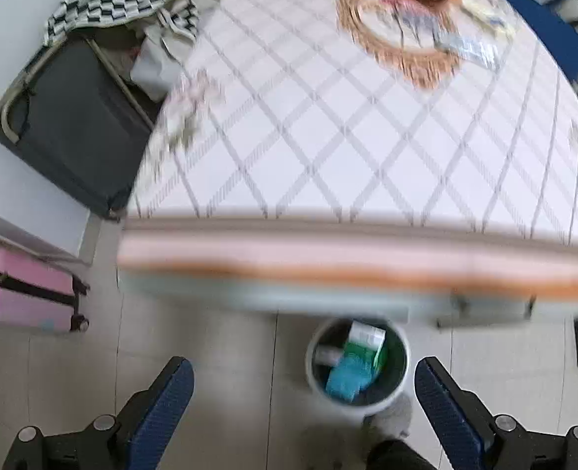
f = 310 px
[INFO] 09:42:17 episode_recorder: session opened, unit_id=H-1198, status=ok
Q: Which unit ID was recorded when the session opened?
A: The recorded unit ID was H-1198.
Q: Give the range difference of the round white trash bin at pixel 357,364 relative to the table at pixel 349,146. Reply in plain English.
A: Approximately 0.371m.
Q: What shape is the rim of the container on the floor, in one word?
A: Round
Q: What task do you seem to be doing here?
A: I seem to be tidying up by putting rubbish in a bin, though no item can be clearly seen in my gripper.
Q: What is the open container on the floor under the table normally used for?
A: It is normally used for holding trash.
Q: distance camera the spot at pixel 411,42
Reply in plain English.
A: I'd estimate 0.372m.
